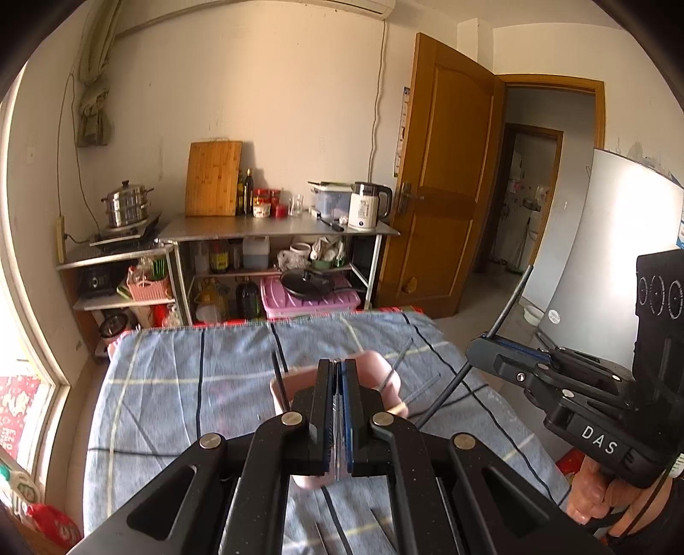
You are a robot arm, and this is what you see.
Measured from the camera, the cutting board at x=214, y=179 is 1.25 metres away.
The estimated depth of the steamer pot at x=126, y=205 from the camera is 0.91 metres.
The pink utensil caddy at x=372, y=366 is at a depth of 0.35 metres.
In the comparison between the wooden door at x=445, y=205 and the blue checked table at x=180, y=384, the closer to the camera is the blue checked table.
Between the kettle at x=368, y=205 and pixel x=292, y=442, the lens is nearest to pixel x=292, y=442.
Seen from the camera, the steel rack at x=274, y=231 lies at a depth of 1.18 metres.
